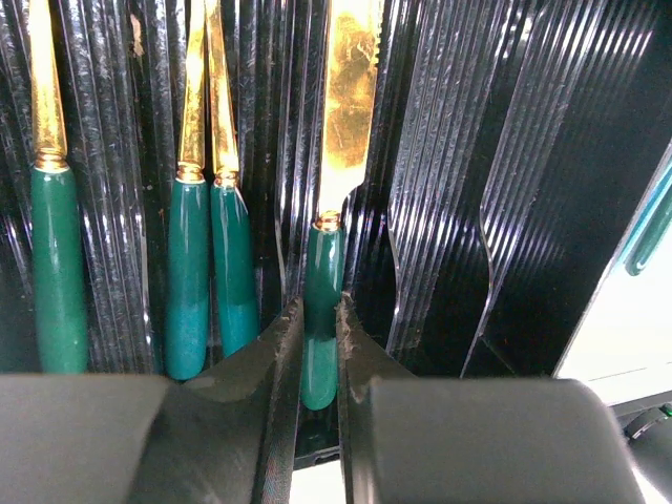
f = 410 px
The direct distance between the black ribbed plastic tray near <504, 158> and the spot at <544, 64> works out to 3.8 cm.
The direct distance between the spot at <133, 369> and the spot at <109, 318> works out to 2.7 cm.
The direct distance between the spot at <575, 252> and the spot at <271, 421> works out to 15.6 cm.
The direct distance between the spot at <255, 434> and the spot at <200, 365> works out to 11.1 cm.
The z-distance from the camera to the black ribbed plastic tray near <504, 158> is 17.5 cm.
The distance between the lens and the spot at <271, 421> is 7.5 cm.
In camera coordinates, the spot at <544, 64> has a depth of 15.9 cm.
